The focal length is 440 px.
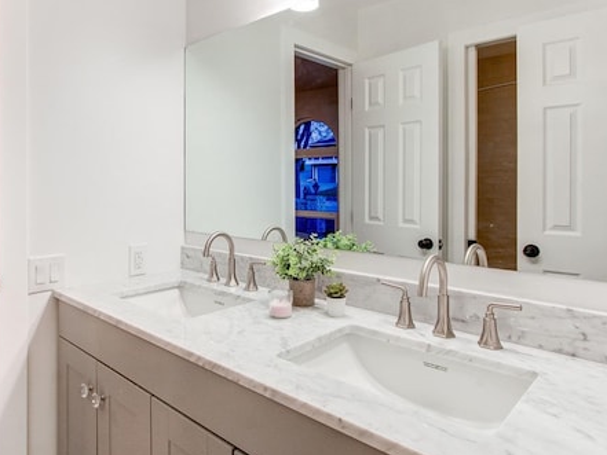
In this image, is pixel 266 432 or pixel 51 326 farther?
pixel 51 326

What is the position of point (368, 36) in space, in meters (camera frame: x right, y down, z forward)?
(0.19, -0.57, 1.31)

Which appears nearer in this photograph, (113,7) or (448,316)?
(448,316)

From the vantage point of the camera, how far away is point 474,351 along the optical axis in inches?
40.1

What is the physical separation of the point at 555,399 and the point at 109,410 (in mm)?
1069

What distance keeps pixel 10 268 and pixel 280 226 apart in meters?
0.89

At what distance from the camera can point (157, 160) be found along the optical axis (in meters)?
1.73

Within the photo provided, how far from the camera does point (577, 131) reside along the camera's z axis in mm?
1007

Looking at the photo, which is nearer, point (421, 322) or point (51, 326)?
point (421, 322)

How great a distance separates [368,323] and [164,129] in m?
1.14

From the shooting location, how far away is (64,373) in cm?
141

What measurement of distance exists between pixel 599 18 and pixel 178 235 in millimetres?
1522

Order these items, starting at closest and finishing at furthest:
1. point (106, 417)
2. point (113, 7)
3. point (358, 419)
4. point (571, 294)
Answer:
point (358, 419), point (571, 294), point (106, 417), point (113, 7)

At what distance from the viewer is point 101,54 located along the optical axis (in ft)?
4.96

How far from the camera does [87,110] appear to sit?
1.48 metres

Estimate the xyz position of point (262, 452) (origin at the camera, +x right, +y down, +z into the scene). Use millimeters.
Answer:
(-79, 409, 822)

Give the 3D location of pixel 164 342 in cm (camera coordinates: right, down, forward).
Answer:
(-32, 27, 100)

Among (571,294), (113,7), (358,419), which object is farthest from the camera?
(113,7)

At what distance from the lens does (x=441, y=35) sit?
1183 mm

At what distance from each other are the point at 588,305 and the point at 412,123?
0.59 m

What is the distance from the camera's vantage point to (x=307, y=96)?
58.0 inches

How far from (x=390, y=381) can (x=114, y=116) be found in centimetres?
129

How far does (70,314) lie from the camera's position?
1367 millimetres
